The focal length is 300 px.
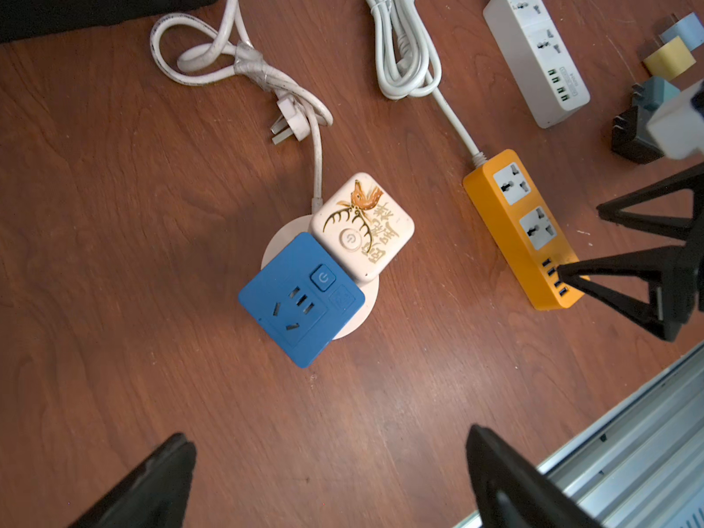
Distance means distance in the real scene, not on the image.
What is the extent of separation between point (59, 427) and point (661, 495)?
568mm

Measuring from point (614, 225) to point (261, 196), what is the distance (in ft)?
1.371

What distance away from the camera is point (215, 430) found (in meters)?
0.232

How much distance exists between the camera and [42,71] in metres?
0.239

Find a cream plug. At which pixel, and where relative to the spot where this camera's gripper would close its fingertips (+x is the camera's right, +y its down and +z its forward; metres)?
[363,227], offset (0.012, -0.074, 0.102)

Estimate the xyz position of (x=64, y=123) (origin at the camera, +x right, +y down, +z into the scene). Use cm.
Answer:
(-24.4, -11.2, 23.8)

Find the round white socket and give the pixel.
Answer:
(356,321)

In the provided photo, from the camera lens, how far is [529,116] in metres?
0.368

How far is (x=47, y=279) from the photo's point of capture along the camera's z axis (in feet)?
0.713

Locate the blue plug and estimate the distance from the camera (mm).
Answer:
[301,299], 184 mm

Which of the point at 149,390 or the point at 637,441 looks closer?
the point at 149,390

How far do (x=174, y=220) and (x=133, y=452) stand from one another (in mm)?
174

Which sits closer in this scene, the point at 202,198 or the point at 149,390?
the point at 149,390

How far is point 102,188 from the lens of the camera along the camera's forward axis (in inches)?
9.35

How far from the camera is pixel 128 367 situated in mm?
222

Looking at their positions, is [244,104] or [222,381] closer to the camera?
[222,381]

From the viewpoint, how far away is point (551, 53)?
13.90 inches

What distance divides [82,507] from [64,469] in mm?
29

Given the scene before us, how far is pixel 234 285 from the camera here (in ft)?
0.828

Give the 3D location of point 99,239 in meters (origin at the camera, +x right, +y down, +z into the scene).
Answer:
(-0.207, -0.019, 0.231)
